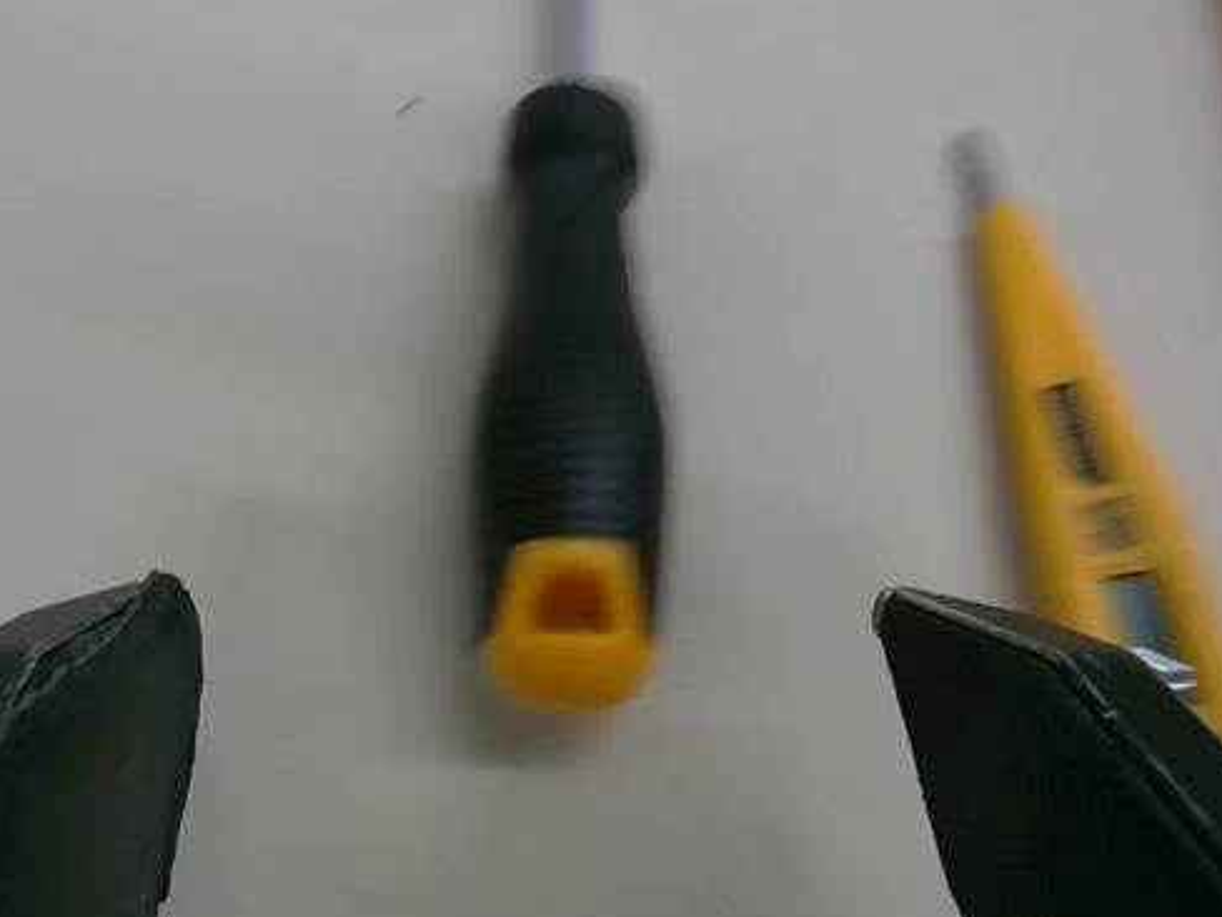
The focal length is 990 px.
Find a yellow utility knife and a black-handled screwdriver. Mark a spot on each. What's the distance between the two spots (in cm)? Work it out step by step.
Yellow utility knife: at (1120, 575), depth: about 12.5 cm
Black-handled screwdriver: at (569, 429), depth: about 12.0 cm
Offset in the image plane: about 7.3 cm
Depth offset = 12.5 - 12.0 = 0.5 cm
Total distance = sqrt(offset in the image plane^2 + depth offset^2) = sqrt(7.3^2 + 0.5^2) = 7.3 cm
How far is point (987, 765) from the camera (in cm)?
7.9
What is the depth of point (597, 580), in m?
0.114
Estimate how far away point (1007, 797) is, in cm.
7.6
